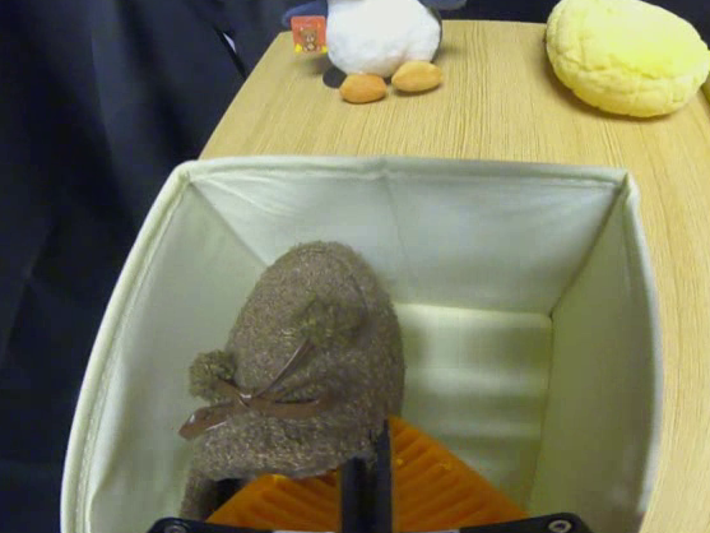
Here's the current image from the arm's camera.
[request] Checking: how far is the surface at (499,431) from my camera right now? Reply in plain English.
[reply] It's roughly 23.0 cm from the lens.
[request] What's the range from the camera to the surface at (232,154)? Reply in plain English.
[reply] Somewhere near 44.8 cm.
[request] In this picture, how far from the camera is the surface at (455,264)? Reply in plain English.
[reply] Maybe 21.1 cm.
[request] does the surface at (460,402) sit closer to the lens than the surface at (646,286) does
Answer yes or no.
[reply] no
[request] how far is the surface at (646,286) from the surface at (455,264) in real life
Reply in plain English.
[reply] approx 11.0 cm
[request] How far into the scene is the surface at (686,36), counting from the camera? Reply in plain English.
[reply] Its depth is about 23.4 cm.
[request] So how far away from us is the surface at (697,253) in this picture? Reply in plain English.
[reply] Looks like 25.6 cm.
